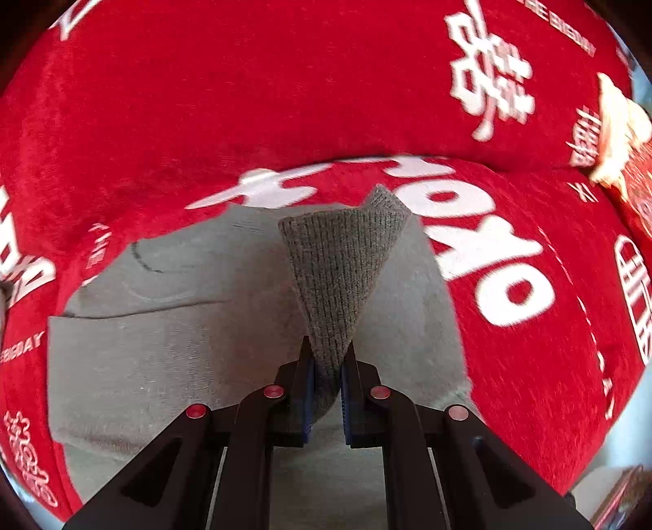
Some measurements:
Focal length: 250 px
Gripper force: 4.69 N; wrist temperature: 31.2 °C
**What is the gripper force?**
4.69 N

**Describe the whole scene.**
A black two-fingered gripper holds a pinched-up piece of grey ribbed fabric above a folded grey garment. The garment lies on plush red fabric printed with white characters and lettering. Bits of other patterned items and a pale blue surface show around the edges.

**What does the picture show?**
A black gripper is lifting the ribbed part of a grey garment that lies on red fabric with white printing.

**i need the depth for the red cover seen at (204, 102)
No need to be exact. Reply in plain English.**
Roughly 160mm from the viewpoint.

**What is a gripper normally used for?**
Grasping and holding objects.

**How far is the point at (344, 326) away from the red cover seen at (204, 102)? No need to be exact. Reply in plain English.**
217mm or so.

